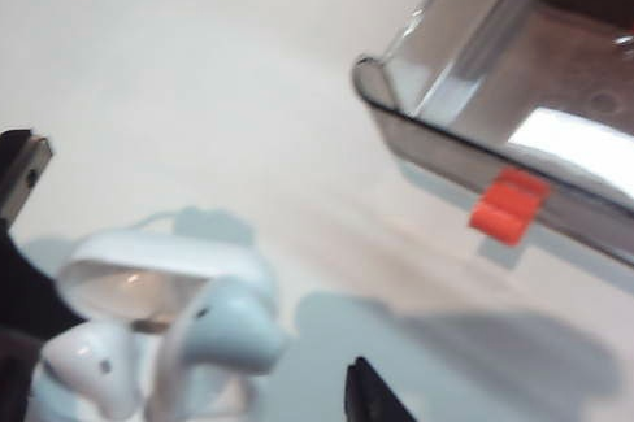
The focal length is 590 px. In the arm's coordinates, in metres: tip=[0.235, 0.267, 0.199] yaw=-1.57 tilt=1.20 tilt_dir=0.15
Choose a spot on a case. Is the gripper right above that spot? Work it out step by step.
Case: pixel (148, 412)
Going straight down, the gripper lands at: (199, 385)
Offset right in the image ≈ -0.011 m
Offset up in the image ≈ -0.003 m
Image right, in the arm's axes = (cos(yaw), sin(yaw)) = (cos(-1.57), sin(-1.57)) = (0.001, -1.000)
Image up, in the arm's axes = (-sin(yaw), cos(yaw)) = (1.000, 0.001)
Move = offset right × image right + offset up × image up = -0.011 × (0.001, -1.000) + (-0.003) × (1.000, 0.001) = (-0.003, 0.011) m
Goal = tip + move = (0.235, 0.267) + (-0.003, 0.011) = (0.232, 0.278) m
Distance to move = √((-0.003)² + 0.011²) = 0.011 m
Lined up (within 0.02 m)? 0.011 < 0.02, so yes
